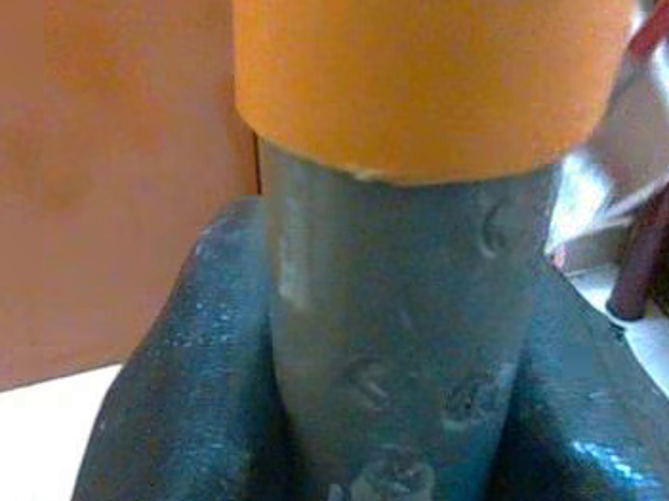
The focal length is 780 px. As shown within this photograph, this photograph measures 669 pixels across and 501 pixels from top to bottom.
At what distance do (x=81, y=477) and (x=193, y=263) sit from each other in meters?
0.023

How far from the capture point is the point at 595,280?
3.788 feet

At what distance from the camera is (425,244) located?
5.9 centimetres

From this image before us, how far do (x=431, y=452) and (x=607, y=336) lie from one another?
0.065 feet

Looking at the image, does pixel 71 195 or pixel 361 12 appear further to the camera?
pixel 71 195

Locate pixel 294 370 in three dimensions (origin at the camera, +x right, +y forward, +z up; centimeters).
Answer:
(-0.3, 6.3, -0.9)

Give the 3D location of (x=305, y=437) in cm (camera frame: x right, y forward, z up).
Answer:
(-0.2, 6.5, -1.5)

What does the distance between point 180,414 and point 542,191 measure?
0.033m

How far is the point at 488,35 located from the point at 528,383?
30 millimetres

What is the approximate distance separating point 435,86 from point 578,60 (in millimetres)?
11

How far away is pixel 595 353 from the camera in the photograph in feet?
0.222

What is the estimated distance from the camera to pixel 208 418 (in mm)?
61

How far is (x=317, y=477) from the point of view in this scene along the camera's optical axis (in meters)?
0.067

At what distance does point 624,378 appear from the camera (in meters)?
0.066

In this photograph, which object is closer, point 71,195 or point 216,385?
point 216,385

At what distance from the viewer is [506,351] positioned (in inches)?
2.44

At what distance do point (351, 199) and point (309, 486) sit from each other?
2.6 cm

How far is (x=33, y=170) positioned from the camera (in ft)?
2.676

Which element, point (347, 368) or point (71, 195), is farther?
point (71, 195)

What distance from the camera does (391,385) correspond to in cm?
6.0

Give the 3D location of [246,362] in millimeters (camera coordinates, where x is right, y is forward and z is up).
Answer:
(-7, 65, -9)
